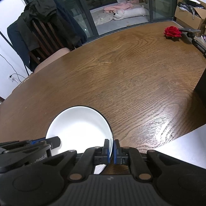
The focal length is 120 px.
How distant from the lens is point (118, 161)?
9.1 cm

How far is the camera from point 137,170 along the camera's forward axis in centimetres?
5.8

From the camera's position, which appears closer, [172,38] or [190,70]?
[190,70]

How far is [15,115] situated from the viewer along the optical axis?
325 millimetres

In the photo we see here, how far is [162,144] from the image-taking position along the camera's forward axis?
17.6 cm

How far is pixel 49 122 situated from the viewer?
264mm

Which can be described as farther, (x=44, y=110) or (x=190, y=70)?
(x=44, y=110)

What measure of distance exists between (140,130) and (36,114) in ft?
0.880

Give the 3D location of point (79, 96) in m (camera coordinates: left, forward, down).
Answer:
(0.054, 0.271, -0.015)

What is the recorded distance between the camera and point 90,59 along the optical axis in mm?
325

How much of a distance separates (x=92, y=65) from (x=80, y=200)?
310 millimetres

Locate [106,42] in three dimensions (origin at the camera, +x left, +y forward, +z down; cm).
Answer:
(-0.9, 34.9, -19.8)

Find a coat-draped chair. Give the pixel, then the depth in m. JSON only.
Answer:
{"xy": [47, 36], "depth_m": 0.806}

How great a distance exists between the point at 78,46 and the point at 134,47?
31.05 inches

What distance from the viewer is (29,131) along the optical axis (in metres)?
0.272

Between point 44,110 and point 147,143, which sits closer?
point 147,143

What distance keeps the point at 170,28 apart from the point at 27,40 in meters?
0.964

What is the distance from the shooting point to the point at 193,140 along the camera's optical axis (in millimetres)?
159
